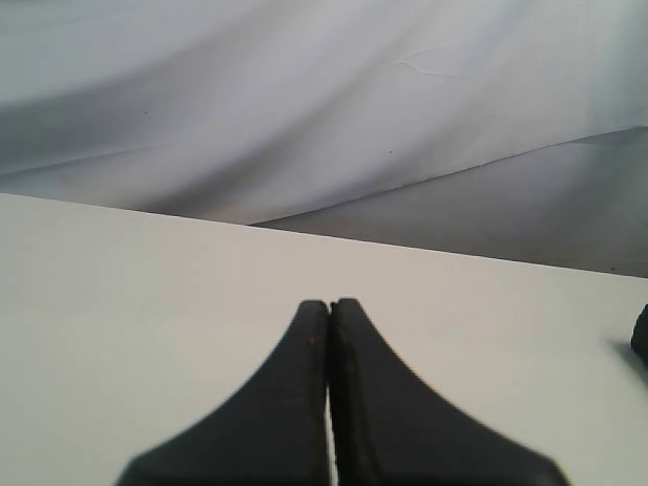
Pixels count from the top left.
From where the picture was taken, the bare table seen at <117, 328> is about 0.457 m away.
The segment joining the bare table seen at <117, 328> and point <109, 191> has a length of 0.497 m.
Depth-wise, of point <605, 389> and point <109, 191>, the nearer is point <605, 389>.
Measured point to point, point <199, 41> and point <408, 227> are 0.474 m apart.
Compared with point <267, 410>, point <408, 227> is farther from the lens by 0.874 m.
